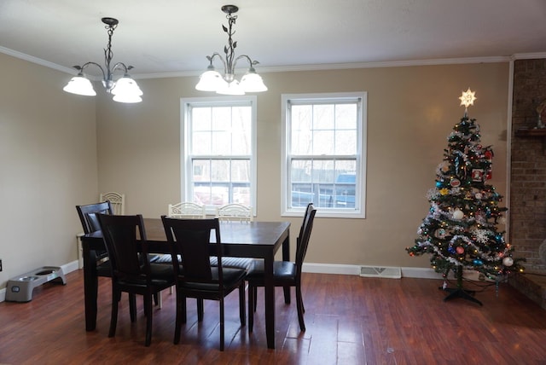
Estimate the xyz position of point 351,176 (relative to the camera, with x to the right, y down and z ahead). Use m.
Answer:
(0.95, -0.07, 4.37)

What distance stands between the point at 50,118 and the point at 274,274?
3230 millimetres

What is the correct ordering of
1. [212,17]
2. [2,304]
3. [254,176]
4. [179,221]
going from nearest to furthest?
[179,221] → [212,17] → [2,304] → [254,176]

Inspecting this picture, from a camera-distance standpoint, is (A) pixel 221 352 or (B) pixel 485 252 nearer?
(A) pixel 221 352

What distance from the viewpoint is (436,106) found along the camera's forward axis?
407 centimetres

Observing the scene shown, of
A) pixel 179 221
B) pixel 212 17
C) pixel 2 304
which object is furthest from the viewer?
pixel 2 304

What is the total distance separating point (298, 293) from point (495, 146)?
2829 millimetres

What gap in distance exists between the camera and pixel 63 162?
4.32 m

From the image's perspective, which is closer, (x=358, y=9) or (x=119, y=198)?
(x=358, y=9)

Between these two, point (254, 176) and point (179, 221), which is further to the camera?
point (254, 176)

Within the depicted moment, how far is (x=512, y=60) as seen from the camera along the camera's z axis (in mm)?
3867

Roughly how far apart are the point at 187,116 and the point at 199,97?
0.29 meters

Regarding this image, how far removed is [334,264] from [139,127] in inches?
120

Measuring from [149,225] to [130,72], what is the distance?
2.32 metres

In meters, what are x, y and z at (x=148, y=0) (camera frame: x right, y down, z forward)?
(-0.90, -1.31, 2.60)

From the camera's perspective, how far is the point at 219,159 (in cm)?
463

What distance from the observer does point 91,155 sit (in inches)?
188

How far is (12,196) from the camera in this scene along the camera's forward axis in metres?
3.69

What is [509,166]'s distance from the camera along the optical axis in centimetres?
391

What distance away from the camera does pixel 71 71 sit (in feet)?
14.4

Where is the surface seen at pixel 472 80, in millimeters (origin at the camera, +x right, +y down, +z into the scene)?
(2205, -1128, 3990)

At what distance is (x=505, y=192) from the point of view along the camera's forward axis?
13.0 feet

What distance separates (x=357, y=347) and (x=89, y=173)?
3.92 metres
